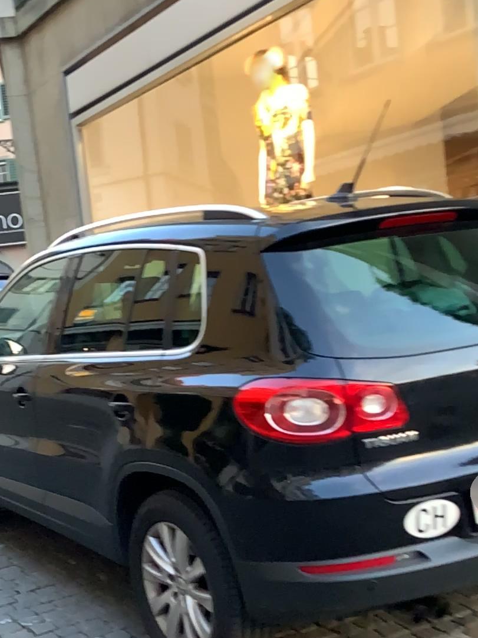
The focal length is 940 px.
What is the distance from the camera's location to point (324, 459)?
285cm

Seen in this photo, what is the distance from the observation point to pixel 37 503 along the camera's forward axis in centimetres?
430

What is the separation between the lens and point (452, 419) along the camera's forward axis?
9.72 ft

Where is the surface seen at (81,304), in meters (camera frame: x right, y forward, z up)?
(-0.68, 4.01, 0.06)

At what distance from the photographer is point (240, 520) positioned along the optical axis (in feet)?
9.48

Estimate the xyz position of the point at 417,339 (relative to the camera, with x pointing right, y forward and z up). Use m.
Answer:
(0.55, 2.94, -0.07)

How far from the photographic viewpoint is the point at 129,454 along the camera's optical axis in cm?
342

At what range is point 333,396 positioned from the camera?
9.47 ft

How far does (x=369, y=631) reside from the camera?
138 inches

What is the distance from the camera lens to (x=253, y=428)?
9.40 feet

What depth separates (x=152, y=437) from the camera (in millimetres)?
3286
